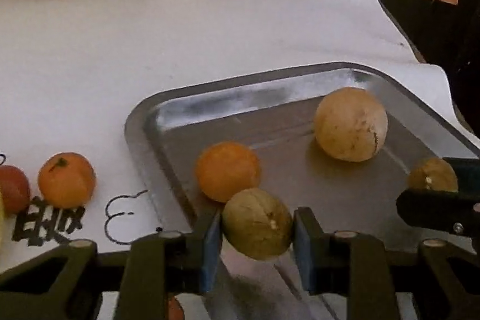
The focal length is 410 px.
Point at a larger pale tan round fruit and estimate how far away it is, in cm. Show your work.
Location: (350, 125)
Opposite edges: (313, 124), (388, 124)
Size in pixels = 388 - 313 = 75 px
Real size: about 4.5 cm
Distance = focal length * real size / size in pixels = 410 * 4.5 / 75 = 24.6 cm
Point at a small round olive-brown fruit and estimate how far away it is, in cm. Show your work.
Location: (257, 223)
Opposite edges: (231, 197), (285, 252)
Size in pixels = sqrt((285 - 231)^2 + (252 - 197)^2) = 77 px
Real size: about 2.8 cm
Distance = focal length * real size / size in pixels = 410 * 2.8 / 77 = 14.9 cm
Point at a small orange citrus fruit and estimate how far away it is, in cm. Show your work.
Location: (227, 170)
Opposite edges: (197, 185), (256, 154)
Size in pixels = sqrt((256 - 197)^2 + (185 - 154)^2) = 67 px
Real size: about 3.3 cm
Distance = focal length * real size / size in pixels = 410 * 3.3 / 67 = 20.2 cm
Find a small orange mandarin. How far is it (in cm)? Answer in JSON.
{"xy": [67, 180], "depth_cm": 17.9}
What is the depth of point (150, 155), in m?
0.21
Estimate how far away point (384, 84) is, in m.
0.30
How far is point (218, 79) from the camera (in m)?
0.30
